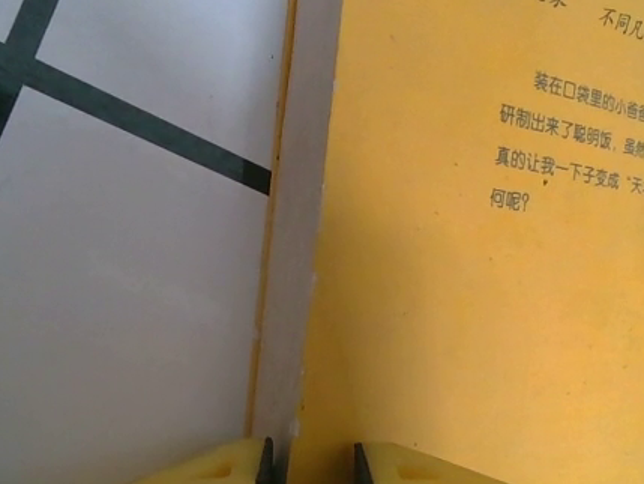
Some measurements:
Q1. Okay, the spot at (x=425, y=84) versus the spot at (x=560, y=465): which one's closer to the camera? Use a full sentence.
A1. Of the spot at (x=560, y=465) and the spot at (x=425, y=84), the one nearer the lens is the spot at (x=425, y=84).

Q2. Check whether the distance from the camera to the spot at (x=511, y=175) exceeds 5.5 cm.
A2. yes

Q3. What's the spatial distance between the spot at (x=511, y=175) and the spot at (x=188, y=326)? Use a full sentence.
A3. The distance separating the spot at (x=511, y=175) and the spot at (x=188, y=326) is roughly 6.2 cm.

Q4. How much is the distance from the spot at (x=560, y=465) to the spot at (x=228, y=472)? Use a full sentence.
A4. The distance of the spot at (x=560, y=465) from the spot at (x=228, y=472) is about 7.3 cm.

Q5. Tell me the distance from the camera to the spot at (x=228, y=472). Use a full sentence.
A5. The camera depth at the spot at (x=228, y=472) is 7.9 cm.

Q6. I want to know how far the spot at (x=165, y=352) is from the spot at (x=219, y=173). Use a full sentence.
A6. The distance separating the spot at (x=165, y=352) and the spot at (x=219, y=173) is roughly 2.9 cm.

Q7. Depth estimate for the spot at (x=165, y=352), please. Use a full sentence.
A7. Along the camera's viewing axis, the spot at (x=165, y=352) is 8.9 cm out.

